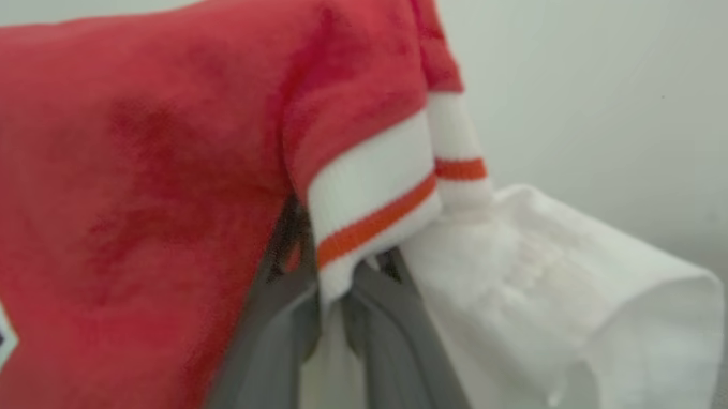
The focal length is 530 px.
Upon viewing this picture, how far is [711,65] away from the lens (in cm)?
100.4

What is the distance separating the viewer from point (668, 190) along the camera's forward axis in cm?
110.4

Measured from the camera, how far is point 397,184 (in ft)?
0.288

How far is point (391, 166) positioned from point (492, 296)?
0.091 ft

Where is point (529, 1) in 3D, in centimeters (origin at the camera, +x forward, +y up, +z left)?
(74.3, 29.0, -23.5)

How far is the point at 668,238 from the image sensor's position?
46.29 inches

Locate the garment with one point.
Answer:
[146, 183]

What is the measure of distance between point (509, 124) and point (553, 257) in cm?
76.7

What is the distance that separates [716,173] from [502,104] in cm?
67.2

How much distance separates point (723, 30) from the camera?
976mm

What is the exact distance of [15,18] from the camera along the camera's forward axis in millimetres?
455

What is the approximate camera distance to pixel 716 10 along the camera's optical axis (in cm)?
94.4

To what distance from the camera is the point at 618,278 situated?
0.089m

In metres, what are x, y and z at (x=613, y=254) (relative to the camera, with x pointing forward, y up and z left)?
(0.093, -0.008, -0.042)
